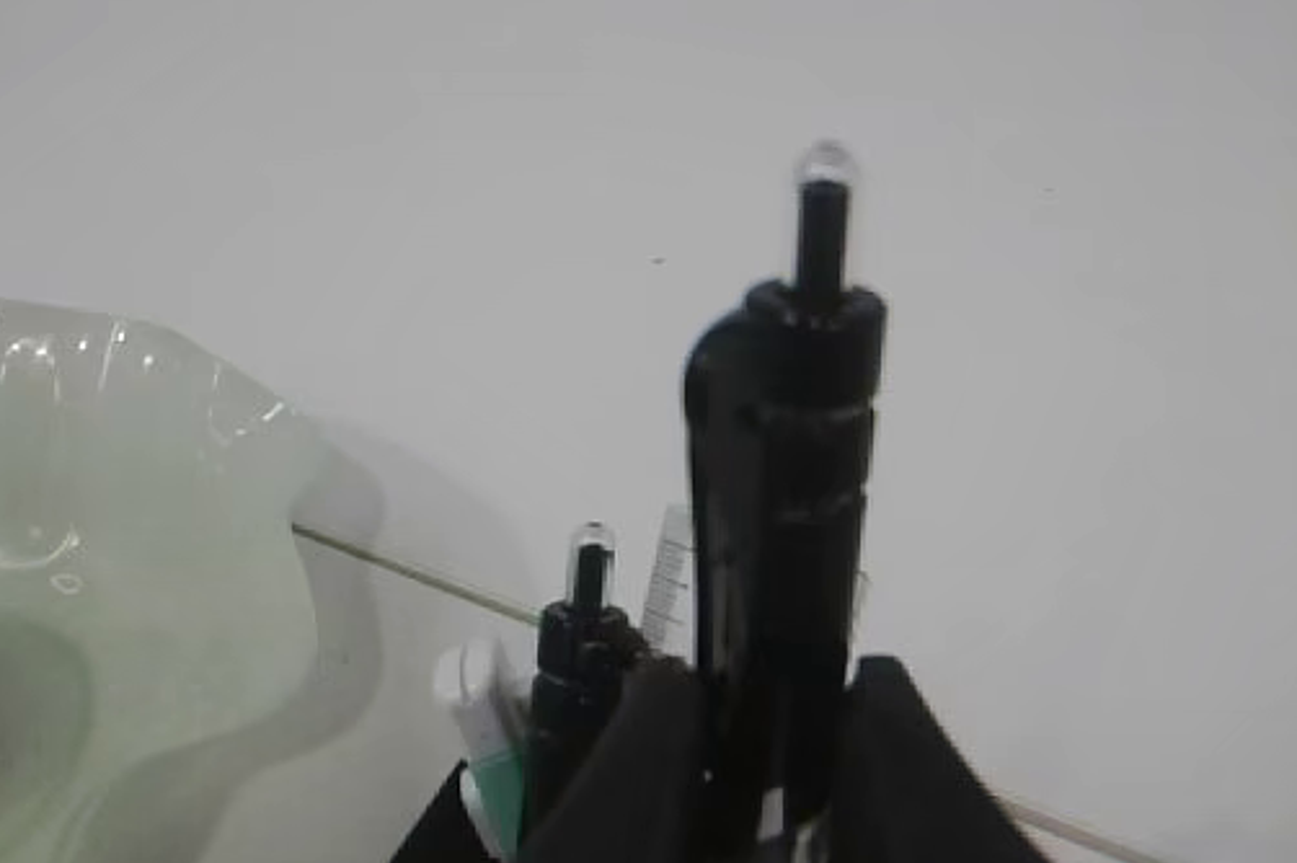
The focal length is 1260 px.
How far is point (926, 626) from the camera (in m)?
0.338
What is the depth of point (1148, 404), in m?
0.413
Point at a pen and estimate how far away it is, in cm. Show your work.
Position in the image: (784, 373)
Endpoints: (696, 611), (848, 628)
Size in the image = √((848 - 696)² + (628 - 611)²) = 153 px
True size ≈ 1.3 cm
Distance = focal length · true size / size in the image = 1260 · 1.3 / 153 = 10.7 cm
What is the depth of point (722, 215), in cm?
49.9
